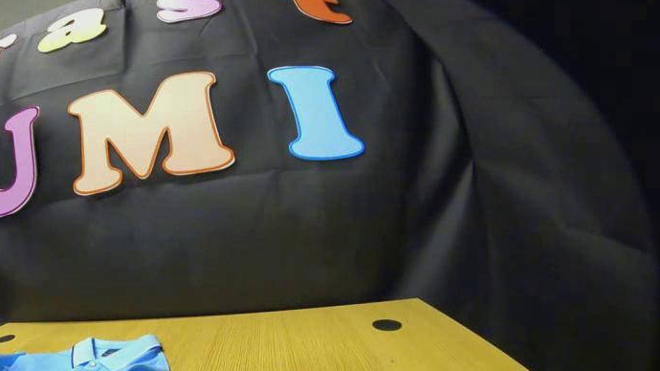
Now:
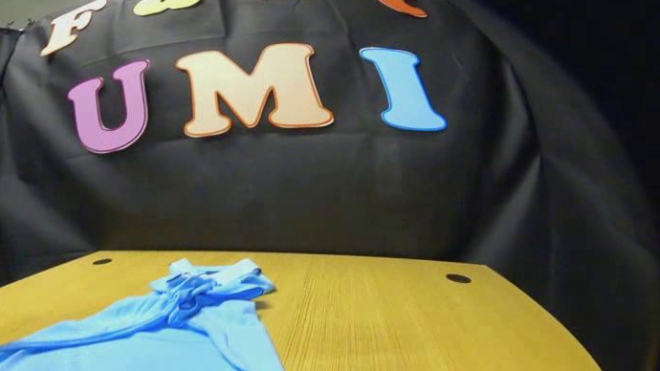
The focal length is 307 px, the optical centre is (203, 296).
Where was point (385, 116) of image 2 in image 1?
[293, 147]
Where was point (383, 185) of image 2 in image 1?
[296, 229]
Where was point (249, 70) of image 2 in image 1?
[143, 110]
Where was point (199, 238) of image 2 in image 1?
[103, 308]
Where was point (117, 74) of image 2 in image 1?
[8, 124]
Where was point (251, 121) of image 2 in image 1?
[143, 172]
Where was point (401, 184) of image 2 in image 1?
[317, 224]
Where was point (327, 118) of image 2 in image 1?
[228, 158]
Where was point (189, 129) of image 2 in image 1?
[78, 187]
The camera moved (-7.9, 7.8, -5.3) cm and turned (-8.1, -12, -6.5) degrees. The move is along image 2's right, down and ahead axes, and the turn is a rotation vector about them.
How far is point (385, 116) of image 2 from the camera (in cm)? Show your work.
Match in image 1: (293, 147)
Lens distortion: too large to triangulate
Estimated depth ≈ 49.1 cm
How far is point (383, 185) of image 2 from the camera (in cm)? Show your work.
Match in image 1: (296, 229)
Lens distortion: too large to triangulate
Estimated depth ≈ 57.1 cm
